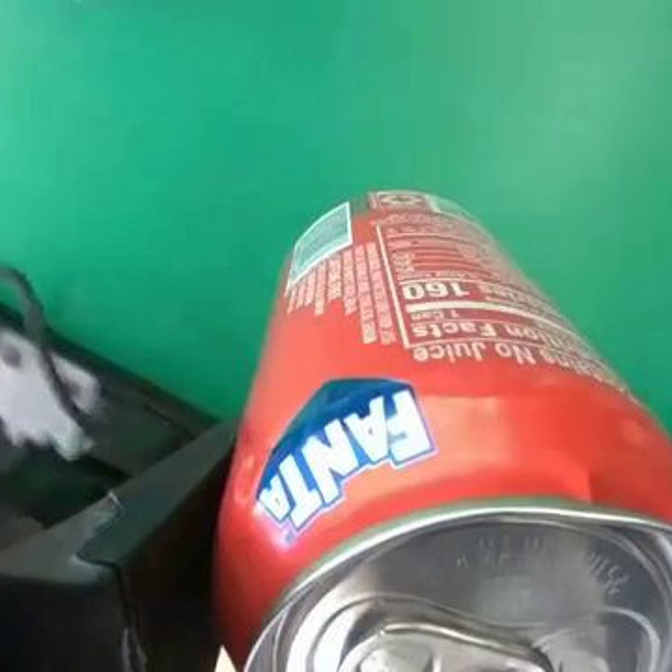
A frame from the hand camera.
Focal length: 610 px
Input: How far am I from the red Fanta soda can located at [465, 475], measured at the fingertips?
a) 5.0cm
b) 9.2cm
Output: a)
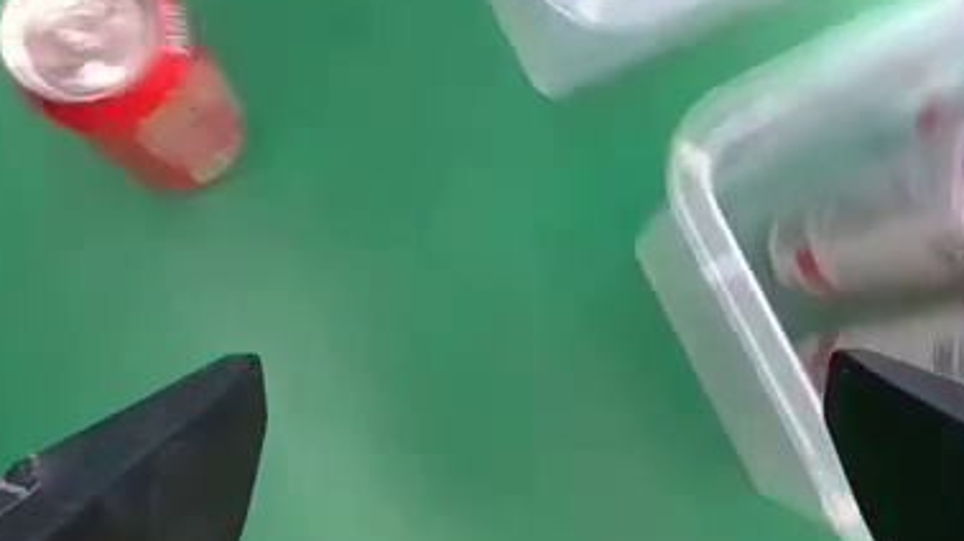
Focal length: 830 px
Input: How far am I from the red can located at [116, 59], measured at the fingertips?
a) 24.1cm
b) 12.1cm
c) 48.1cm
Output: a)
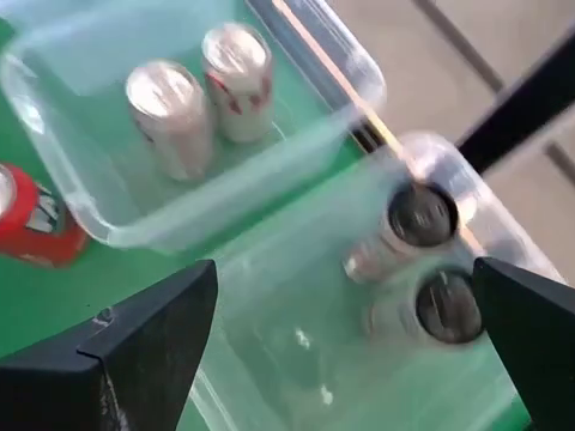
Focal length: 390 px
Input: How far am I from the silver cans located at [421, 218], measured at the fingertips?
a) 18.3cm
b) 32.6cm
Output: a)
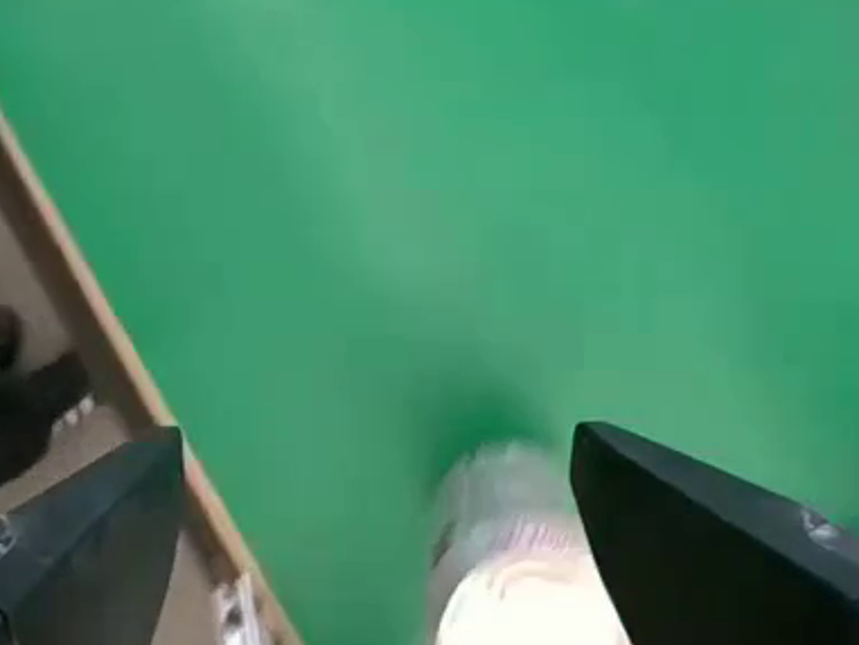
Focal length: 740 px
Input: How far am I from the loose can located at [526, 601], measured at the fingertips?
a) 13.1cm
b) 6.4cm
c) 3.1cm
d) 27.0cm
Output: a)
